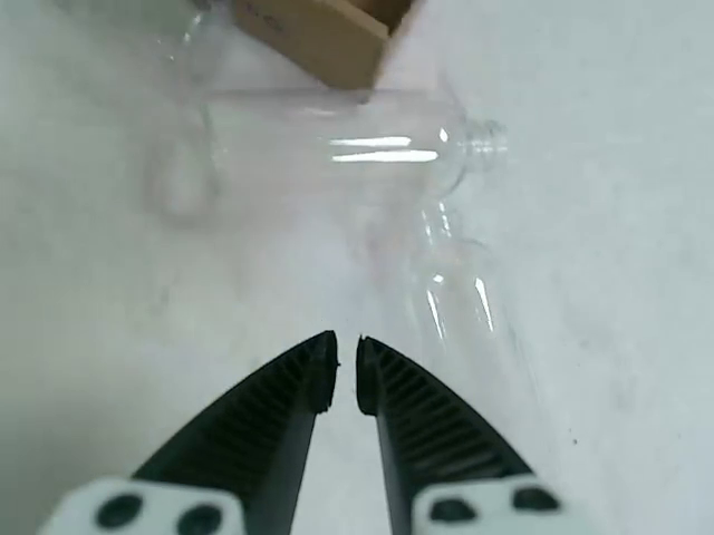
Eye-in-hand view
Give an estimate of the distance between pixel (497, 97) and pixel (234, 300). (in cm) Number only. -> 14.6
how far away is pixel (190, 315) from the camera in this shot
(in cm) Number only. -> 20.3
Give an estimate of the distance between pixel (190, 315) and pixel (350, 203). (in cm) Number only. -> 8.0
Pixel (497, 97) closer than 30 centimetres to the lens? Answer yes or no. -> Yes.
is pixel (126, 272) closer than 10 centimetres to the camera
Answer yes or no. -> No.
